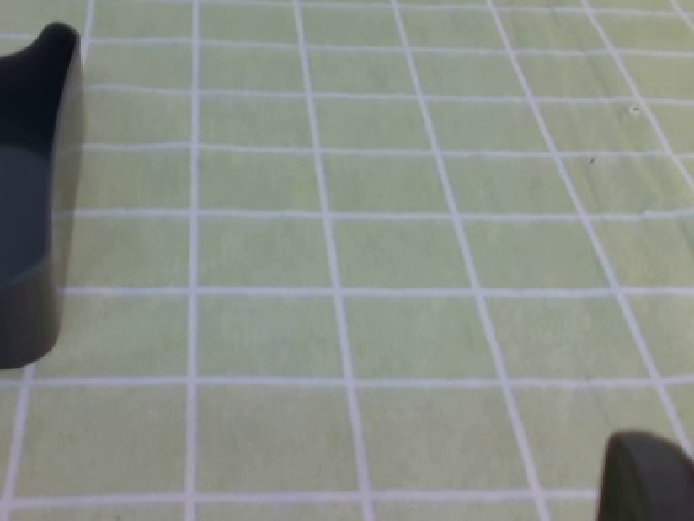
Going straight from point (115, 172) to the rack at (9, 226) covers 5 centimetres.
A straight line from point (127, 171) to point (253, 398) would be 12 centimetres long.
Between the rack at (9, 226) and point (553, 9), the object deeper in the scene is point (553, 9).
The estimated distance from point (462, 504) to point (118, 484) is 10 centimetres.
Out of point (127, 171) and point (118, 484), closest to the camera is point (118, 484).
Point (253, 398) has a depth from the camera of 33 centimetres.
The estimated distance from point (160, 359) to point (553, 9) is 32 centimetres.
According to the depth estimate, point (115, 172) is 39 centimetres from the camera.
